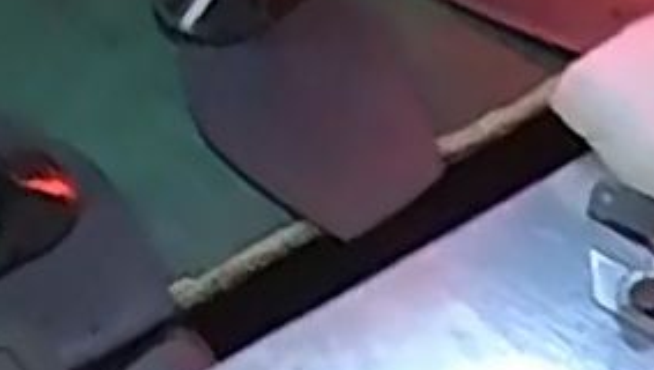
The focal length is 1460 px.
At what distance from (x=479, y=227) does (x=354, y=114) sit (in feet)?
0.29

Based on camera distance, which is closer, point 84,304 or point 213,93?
point 84,304

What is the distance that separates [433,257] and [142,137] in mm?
121

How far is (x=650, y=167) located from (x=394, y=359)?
4.41 inches

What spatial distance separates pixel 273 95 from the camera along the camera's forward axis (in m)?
0.56

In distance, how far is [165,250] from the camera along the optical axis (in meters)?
0.50

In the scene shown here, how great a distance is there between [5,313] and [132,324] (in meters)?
0.04

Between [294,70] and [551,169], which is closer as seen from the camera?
[551,169]

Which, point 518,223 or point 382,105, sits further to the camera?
point 382,105

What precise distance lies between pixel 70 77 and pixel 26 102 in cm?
2.1

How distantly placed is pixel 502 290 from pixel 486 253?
1.4 cm

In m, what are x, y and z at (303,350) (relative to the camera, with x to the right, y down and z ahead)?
(-0.007, 0.052, 0.462)

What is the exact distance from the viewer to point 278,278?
0.51 meters

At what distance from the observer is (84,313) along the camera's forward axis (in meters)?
0.48

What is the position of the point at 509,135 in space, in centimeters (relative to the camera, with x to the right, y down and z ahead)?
(6.6, -1.8, 52.4)

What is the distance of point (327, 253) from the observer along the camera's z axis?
0.50 meters

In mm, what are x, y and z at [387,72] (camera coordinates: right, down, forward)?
(23, -43, 563)

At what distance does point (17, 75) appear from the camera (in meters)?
0.54

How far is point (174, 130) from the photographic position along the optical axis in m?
0.54

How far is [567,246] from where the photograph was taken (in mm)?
488

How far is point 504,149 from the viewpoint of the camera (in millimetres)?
521
